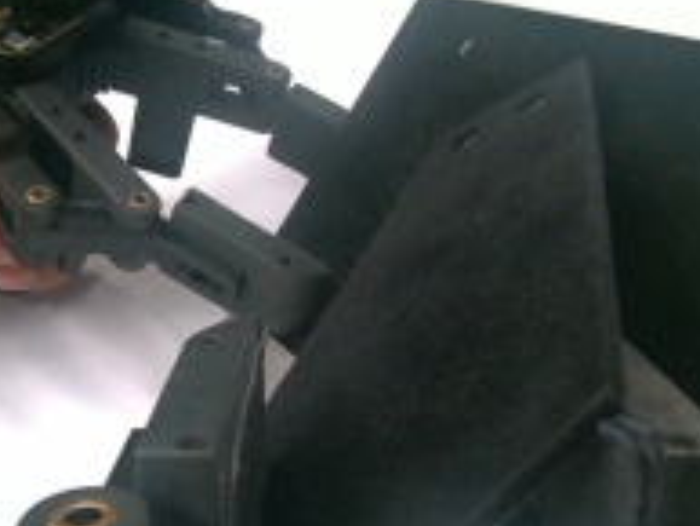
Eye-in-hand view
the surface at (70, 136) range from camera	19.0 centimeters.
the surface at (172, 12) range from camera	24.2 centimeters.
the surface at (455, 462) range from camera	8.2 centimeters.
